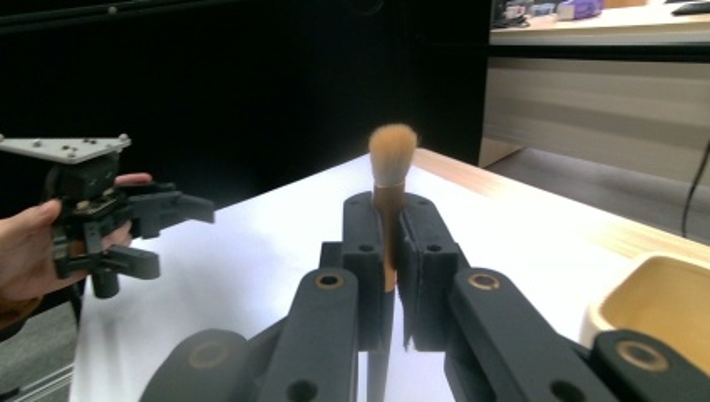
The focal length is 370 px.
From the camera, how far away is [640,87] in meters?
1.211

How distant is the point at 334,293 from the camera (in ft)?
0.215

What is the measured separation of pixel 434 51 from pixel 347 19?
1.150 feet

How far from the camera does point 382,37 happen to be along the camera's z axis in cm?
146.2

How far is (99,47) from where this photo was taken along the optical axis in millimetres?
951

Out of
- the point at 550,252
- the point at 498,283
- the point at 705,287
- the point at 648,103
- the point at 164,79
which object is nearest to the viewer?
the point at 498,283

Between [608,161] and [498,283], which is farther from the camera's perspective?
[608,161]

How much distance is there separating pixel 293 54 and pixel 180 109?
1.400 feet

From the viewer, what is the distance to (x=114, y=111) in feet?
3.283

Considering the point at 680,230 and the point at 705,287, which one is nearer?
the point at 705,287

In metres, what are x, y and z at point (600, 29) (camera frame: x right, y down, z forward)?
(0.821, -0.570, 1.205)

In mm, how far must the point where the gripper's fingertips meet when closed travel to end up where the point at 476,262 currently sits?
308

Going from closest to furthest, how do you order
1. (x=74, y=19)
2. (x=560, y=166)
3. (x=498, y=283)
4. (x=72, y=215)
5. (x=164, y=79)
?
(x=498, y=283) → (x=72, y=215) → (x=74, y=19) → (x=164, y=79) → (x=560, y=166)

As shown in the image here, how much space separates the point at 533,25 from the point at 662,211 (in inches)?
35.96

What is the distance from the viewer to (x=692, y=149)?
1.160m

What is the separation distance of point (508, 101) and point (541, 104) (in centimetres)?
15.7

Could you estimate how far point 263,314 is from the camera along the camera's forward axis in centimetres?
36.7

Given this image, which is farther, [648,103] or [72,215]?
[648,103]

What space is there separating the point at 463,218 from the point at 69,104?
104.0 centimetres

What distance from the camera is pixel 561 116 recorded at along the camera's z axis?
1465 mm

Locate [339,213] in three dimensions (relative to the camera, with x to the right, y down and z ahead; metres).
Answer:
(-0.022, 0.019, 0.521)

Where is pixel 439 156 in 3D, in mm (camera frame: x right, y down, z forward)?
(163, -83, 698)

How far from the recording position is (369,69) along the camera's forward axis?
4.762 feet

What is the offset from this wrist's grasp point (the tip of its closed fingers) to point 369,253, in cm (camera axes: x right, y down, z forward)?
(-0.6, 0.5, -3.5)

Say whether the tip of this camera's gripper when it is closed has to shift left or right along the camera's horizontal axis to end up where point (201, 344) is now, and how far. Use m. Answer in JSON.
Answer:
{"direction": "left", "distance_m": 0.032}

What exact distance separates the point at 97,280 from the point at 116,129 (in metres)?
0.846

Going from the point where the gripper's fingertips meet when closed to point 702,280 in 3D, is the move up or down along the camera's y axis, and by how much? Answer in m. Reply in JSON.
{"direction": "down", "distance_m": 0.037}
